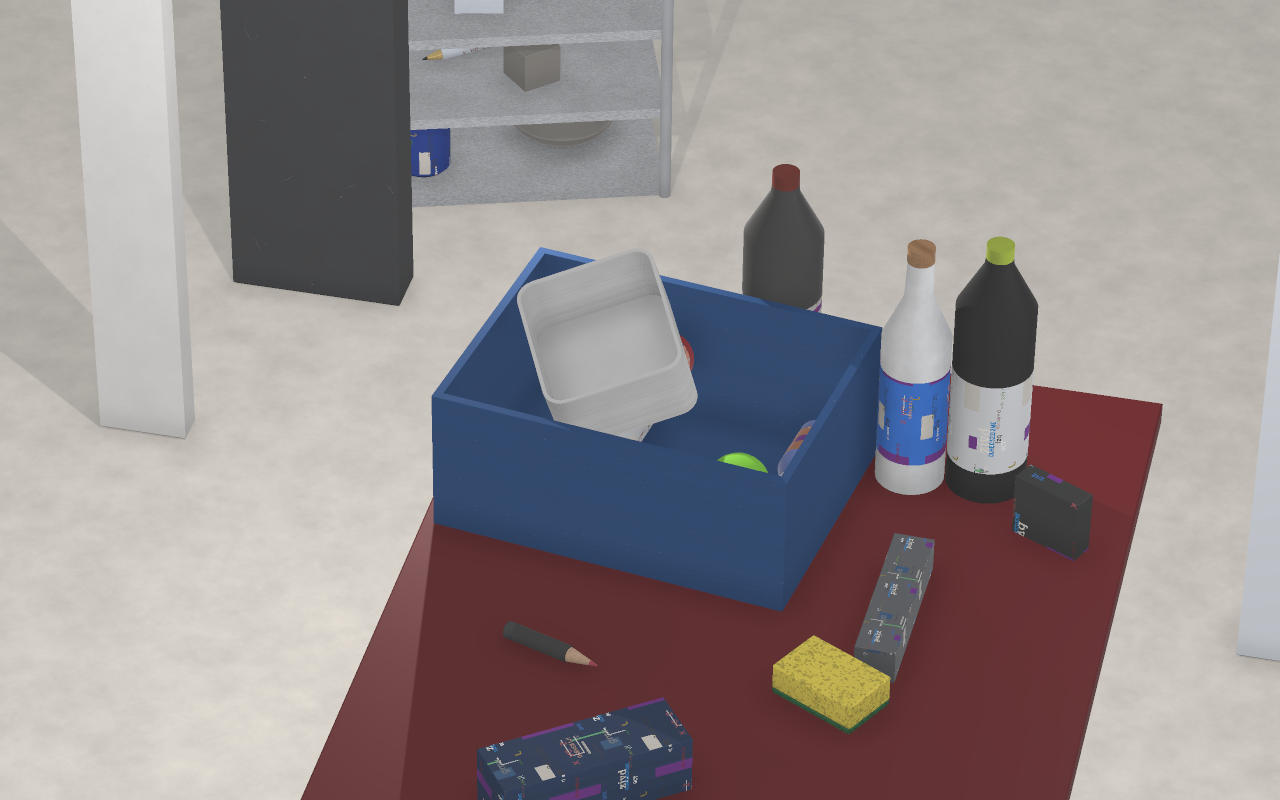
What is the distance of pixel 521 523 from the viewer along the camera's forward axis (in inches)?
202.90

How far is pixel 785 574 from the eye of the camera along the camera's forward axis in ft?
16.610

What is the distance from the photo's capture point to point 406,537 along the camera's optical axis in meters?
6.435

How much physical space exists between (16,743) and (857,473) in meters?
1.367

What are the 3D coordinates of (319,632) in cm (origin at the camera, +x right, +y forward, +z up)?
(-41.6, 627.2, -30.2)

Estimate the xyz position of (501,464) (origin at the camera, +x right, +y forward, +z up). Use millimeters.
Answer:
(-147, 5117, -68)

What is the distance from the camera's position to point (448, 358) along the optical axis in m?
6.762

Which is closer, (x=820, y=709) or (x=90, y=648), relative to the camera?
(x=820, y=709)

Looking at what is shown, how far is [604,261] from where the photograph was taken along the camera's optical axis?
517.1 cm

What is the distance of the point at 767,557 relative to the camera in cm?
505.0

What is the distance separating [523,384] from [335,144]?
4.725 ft

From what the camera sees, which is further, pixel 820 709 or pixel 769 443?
pixel 769 443

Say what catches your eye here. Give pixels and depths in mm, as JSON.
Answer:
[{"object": "box", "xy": [895, 603], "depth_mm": 5033}, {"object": "bottle", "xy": [914, 383], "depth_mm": 5161}]

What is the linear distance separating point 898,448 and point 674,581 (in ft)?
0.975

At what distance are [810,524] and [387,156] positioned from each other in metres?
1.748

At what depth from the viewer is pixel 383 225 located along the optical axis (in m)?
6.781

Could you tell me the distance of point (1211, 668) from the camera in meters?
6.232

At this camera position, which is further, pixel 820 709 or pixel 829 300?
pixel 829 300
